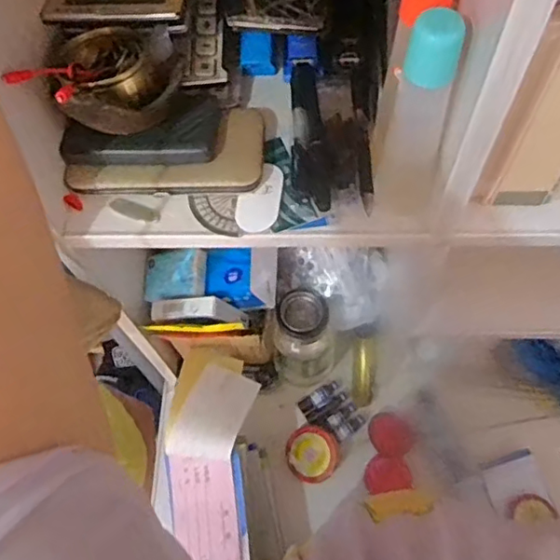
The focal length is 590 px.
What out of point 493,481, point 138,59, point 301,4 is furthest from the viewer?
point 493,481

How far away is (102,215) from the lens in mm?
467

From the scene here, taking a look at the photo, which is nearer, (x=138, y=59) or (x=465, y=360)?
(x=138, y=59)

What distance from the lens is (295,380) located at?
87.0 cm

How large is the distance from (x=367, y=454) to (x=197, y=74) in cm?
54.3

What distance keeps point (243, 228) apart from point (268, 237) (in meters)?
0.02

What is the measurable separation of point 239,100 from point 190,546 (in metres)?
0.49

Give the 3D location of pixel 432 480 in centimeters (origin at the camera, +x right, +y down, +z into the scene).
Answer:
(20.2, 26.5, 77.9)

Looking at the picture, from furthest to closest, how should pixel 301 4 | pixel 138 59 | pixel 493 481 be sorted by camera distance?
pixel 493 481, pixel 301 4, pixel 138 59

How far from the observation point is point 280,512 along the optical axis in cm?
79.1

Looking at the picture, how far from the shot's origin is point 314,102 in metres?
0.49

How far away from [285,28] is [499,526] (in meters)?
0.39

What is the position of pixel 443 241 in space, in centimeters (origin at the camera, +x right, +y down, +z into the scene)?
(12.6, -2.9, 44.9)

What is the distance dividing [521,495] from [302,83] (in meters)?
0.60

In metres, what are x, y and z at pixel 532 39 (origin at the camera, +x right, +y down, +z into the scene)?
(0.119, -0.114, 0.273)

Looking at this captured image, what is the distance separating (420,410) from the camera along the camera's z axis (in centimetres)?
81.6

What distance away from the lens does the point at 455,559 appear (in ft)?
0.89

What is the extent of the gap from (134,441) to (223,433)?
0.22 meters

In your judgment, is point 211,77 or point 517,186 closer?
point 517,186

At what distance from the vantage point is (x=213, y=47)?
48.2 centimetres

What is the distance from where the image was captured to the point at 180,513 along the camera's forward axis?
0.68 meters

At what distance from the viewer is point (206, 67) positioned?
0.48m

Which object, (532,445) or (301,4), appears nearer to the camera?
(301,4)
